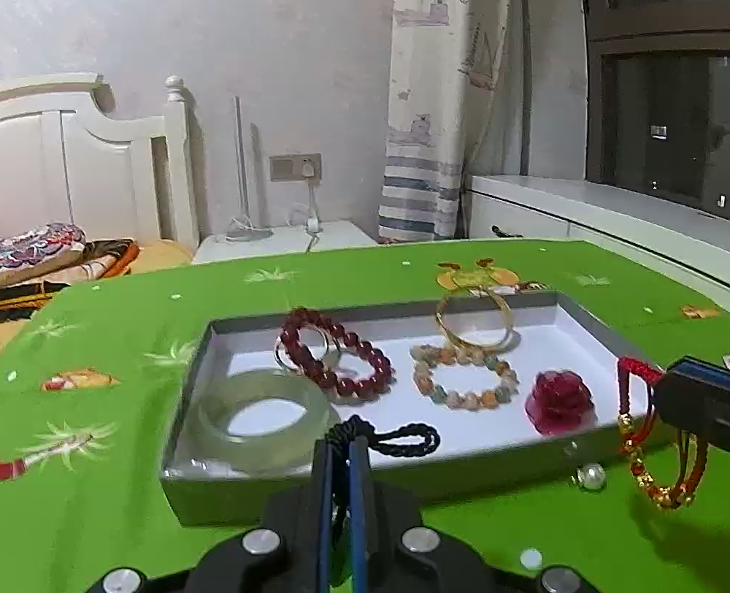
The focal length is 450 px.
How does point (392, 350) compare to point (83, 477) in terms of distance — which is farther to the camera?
point (392, 350)

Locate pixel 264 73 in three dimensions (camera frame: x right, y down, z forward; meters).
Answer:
(-0.322, -0.755, 1.355)

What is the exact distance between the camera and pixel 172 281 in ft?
1.69

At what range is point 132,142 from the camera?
1278 millimetres

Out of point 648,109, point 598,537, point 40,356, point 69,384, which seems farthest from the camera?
point 648,109

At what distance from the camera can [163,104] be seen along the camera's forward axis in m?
1.30

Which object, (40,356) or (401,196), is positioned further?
(401,196)

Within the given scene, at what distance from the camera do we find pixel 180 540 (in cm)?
17.1

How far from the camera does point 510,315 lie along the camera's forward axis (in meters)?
0.34

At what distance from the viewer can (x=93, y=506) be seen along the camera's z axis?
0.18 m

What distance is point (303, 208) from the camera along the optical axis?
5.054 ft

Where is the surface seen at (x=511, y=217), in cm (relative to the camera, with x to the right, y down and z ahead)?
(31.7, -17.4, 93.4)

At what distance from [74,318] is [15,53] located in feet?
4.79

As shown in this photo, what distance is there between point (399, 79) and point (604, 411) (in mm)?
1207

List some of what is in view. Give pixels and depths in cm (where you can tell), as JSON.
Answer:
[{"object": "pale jade bangle", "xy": [263, 421]}, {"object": "green cartoon-print cloth", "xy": [87, 388], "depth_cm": 28.7}, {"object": "pearl", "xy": [591, 476], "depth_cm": 19.3}, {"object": "shallow grey tray", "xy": [555, 301], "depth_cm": 36.7}]

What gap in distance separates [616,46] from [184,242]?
4.808ft

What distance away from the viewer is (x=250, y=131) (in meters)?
1.41

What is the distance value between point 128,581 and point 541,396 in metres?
0.24
